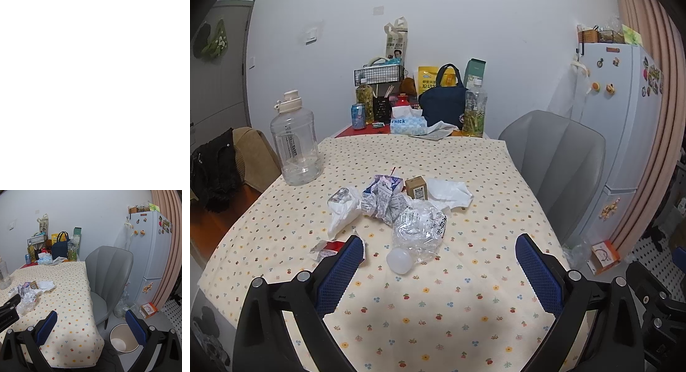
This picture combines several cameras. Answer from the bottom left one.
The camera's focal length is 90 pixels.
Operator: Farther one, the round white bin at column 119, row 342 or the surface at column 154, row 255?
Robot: Farther: the surface at column 154, row 255
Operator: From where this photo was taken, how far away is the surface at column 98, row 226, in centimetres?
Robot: That's 100.4 cm.
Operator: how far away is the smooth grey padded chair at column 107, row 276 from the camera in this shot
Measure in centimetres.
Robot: About 72.2 cm from the camera.
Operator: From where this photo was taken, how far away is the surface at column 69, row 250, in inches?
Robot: It's 28.2 in away.
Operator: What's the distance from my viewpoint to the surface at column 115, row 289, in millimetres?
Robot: Roughly 594 mm from the viewpoint.
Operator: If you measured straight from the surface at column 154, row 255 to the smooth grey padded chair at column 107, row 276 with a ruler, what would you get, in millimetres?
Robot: Somewhere around 616 mm.
